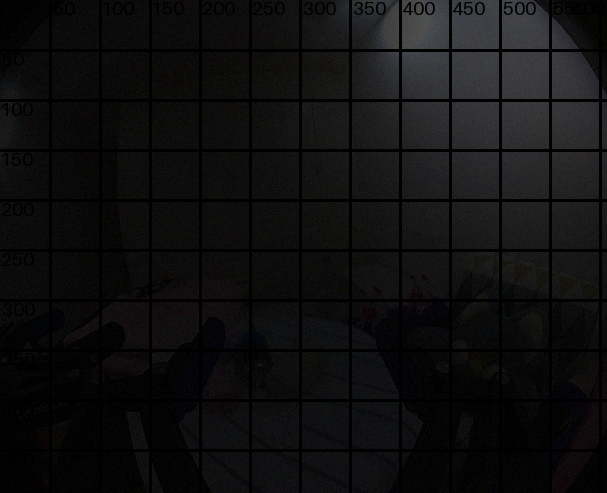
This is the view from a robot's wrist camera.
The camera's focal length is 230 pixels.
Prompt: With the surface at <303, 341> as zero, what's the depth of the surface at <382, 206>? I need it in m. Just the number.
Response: 1.39

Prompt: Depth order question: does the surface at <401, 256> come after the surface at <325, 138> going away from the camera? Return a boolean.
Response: false

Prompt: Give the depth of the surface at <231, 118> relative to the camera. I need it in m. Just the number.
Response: 1.80

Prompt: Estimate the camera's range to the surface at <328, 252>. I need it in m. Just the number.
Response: 2.22

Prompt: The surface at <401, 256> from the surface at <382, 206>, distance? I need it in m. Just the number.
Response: 0.45

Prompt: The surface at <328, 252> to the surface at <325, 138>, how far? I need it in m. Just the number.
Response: 1.11

